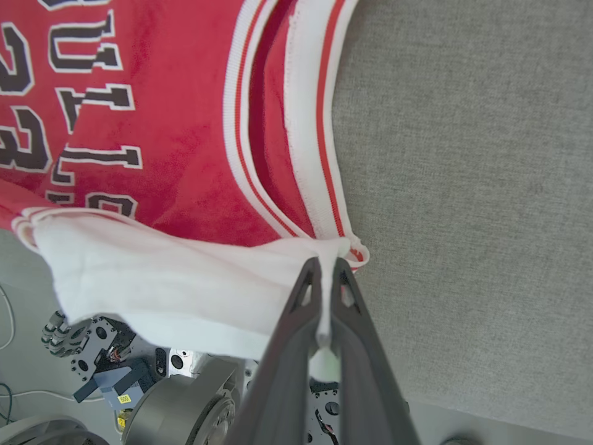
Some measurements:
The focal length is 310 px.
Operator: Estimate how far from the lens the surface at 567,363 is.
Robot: About 14.2 centimetres.
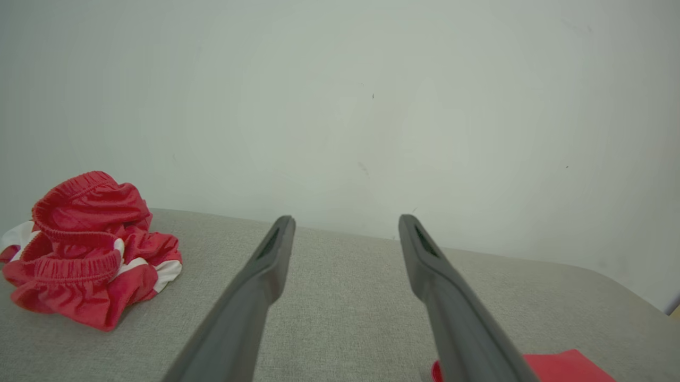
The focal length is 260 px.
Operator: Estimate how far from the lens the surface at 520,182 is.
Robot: About 69.2 centimetres.
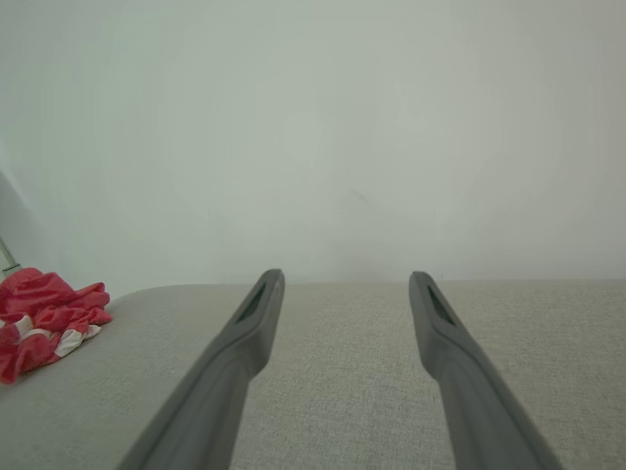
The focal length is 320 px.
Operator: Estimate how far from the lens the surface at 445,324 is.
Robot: About 8.2 centimetres.
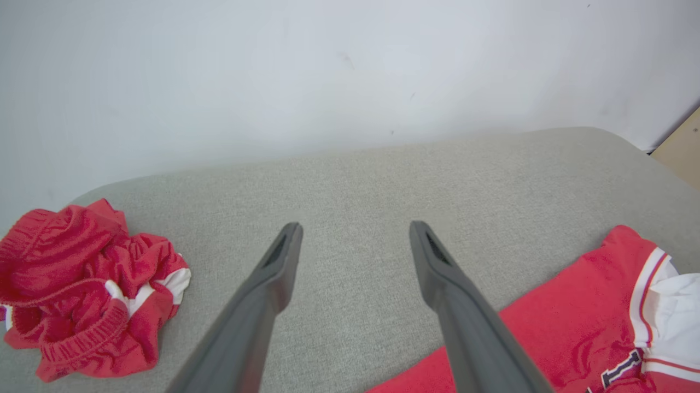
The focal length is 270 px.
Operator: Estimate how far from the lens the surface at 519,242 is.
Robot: About 32.3 centimetres.
